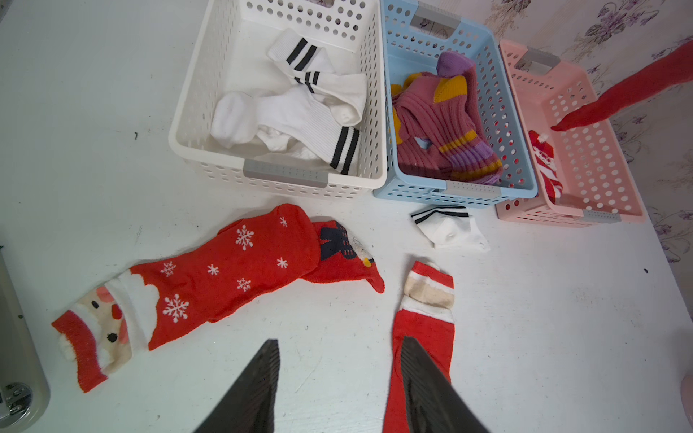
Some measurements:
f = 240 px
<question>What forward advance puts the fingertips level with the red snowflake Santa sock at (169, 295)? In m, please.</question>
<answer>0.115</answer>
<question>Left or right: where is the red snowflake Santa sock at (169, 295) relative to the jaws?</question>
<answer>left</answer>
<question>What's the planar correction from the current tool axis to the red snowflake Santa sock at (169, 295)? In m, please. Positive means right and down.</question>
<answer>-0.167, 0.085</answer>
